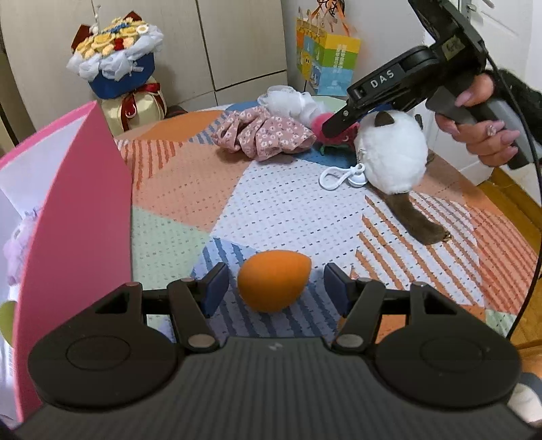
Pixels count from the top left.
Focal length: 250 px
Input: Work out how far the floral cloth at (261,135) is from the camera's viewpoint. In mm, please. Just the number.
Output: 235
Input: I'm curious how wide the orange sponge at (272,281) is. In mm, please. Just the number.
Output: 45
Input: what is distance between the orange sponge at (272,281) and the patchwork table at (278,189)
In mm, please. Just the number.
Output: 114
